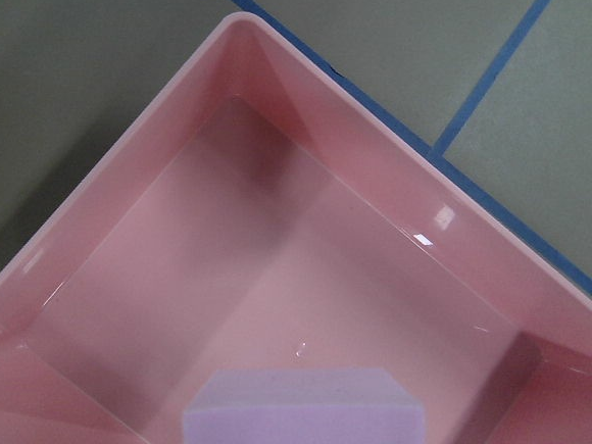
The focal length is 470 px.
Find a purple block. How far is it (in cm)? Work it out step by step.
Position in the image: (243, 405)
Endpoints: (189, 406), (422, 406)
Span in the image = 422 − 189 = 233 px
Physical span ≈ 6.6 cm
Depth = focal length × physical span / span in the image = 470 × 6.6 / 233 = 13.3 cm
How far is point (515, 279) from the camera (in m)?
0.285
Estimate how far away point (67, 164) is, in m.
0.324
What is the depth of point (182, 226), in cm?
32.7
